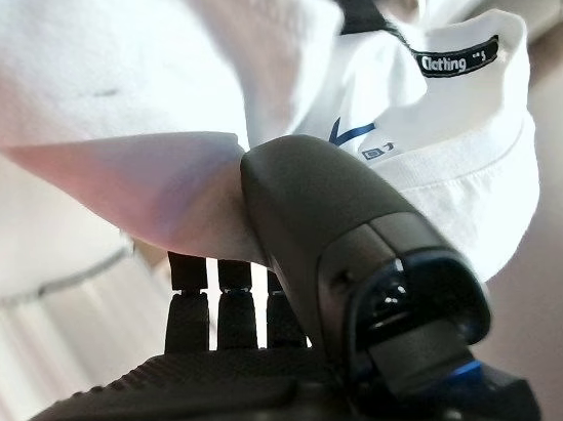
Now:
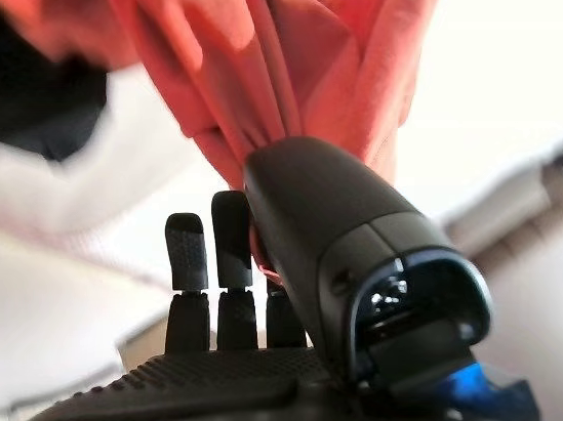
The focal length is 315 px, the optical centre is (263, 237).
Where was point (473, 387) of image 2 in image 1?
on the gripper
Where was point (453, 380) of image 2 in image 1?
on the gripper
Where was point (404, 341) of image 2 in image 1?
on the gripper
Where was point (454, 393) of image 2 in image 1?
on the gripper
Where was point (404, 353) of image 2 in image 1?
on the gripper
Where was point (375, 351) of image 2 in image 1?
on the gripper
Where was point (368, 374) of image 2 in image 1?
on the gripper
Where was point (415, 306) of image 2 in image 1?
on the gripper
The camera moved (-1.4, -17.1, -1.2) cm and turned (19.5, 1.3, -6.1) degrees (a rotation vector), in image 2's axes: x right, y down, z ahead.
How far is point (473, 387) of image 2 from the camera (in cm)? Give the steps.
In image 1: it moves with the camera, so can't triangulate
Estimated depth ≈ 5.1 cm
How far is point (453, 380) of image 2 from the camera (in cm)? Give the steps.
In image 1: it moves with the camera, so can't triangulate
Estimated depth ≈ 5.1 cm
